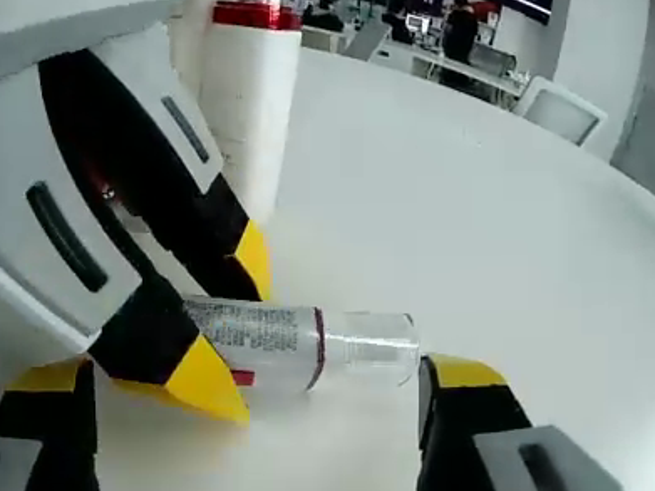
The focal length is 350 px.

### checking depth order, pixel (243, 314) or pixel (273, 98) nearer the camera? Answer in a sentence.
That would be pixel (243, 314).

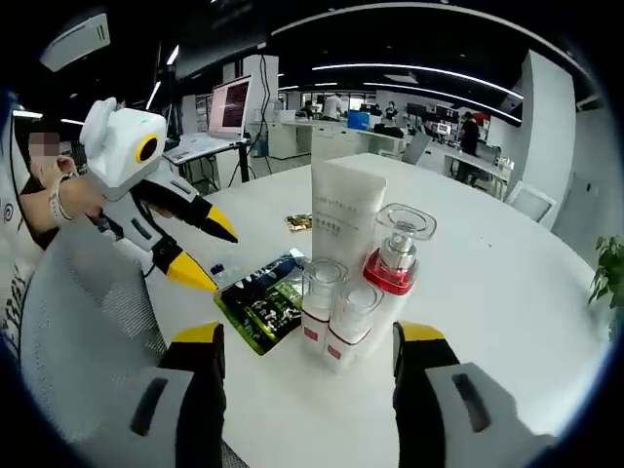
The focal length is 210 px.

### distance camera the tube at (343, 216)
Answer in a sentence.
I'd say 5.6 inches.

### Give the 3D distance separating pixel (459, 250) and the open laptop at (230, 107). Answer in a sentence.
That's roughly 33.1 inches.

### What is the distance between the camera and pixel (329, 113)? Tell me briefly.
About 148.3 inches.

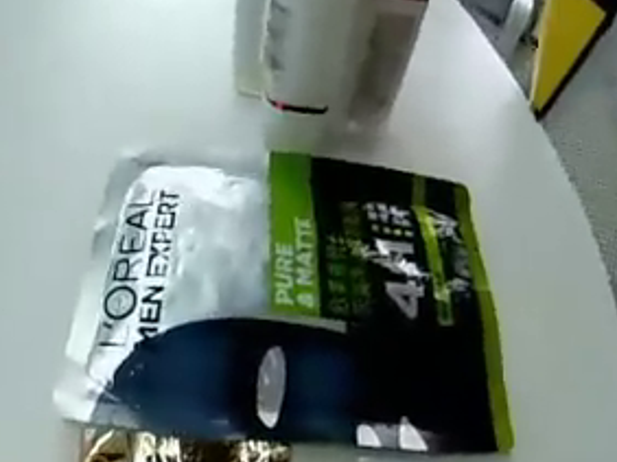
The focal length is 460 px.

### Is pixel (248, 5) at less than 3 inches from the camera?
No.

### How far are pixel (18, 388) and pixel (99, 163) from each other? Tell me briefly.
Approximately 3.9 inches.

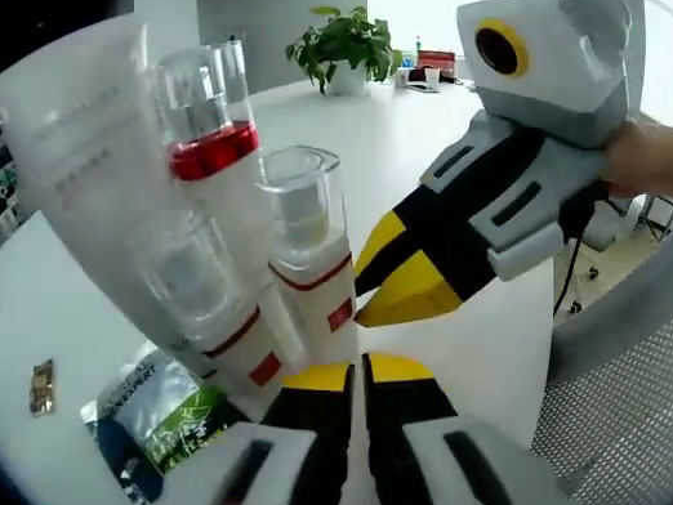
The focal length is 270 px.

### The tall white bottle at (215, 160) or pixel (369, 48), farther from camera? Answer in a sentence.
The more distant is pixel (369, 48).

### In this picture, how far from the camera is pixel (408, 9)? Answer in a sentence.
Pixel (408, 9) sits about 58.0 inches away.

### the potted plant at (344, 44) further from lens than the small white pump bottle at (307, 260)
Yes.

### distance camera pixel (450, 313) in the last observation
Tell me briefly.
Looks like 6.7 inches.

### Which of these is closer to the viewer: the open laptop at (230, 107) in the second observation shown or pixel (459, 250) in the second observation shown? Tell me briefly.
Pixel (459, 250) in the second observation shown.

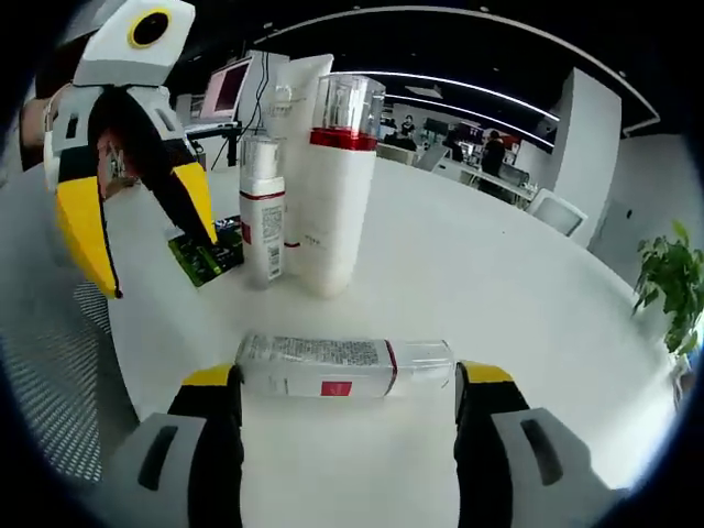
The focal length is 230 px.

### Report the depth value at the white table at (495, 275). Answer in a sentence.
The white table at (495, 275) sits about 10.5 inches away.

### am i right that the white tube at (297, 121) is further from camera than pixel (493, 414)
Yes.

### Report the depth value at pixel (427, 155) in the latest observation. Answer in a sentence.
It's roughly 78.4 inches from the lens.

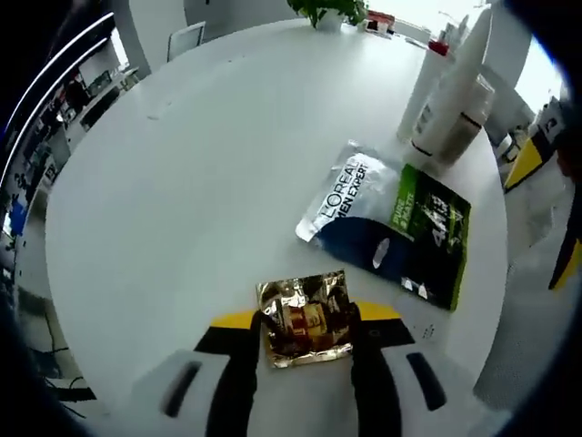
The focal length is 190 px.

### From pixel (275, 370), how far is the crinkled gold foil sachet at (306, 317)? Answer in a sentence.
That's roughly 2.0 inches.

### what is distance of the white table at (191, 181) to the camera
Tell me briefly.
Roughly 6.8 inches.

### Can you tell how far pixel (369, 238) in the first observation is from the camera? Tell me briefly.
9.1 inches from the camera.

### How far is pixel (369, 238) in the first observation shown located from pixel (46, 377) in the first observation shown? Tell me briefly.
Around 7.7 inches.

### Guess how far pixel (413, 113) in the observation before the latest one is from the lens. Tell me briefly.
Roughly 181.4 inches from the viewpoint.

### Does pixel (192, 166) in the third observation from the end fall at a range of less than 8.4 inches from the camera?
Yes.

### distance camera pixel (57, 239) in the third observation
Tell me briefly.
Roughly 6.0 inches from the viewpoint.

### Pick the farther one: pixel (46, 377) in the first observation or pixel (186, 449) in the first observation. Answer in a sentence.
Pixel (186, 449) in the first observation is deeper.

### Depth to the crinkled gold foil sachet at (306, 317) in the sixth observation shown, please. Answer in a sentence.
The camera is 4.2 inches from the crinkled gold foil sachet at (306, 317) in the sixth observation shown.

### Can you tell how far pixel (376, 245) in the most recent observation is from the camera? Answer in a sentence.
That's 5.3 inches.

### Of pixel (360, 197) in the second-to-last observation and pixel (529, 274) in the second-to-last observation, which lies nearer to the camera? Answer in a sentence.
Pixel (360, 197) in the second-to-last observation sits closer.

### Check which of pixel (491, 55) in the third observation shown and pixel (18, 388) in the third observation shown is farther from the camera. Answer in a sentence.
That would be pixel (491, 55) in the third observation shown.

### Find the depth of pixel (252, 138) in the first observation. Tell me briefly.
About 6.4 inches from the camera.

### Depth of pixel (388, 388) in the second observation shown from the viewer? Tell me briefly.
About 6.3 inches from the camera.

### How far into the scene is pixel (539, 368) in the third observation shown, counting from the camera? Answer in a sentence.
Pixel (539, 368) in the third observation shown sits about 6.7 inches away.

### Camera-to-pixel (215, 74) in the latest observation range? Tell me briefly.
Approximately 11.9 inches.

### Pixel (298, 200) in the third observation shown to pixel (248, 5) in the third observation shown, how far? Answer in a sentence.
They're about 3.5 inches apart.

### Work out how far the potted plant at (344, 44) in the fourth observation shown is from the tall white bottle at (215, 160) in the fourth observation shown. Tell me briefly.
31.6 inches

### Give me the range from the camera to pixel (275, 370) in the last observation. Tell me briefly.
4.0 inches, roughly.

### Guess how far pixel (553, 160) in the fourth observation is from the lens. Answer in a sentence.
The depth is 3.2 inches.

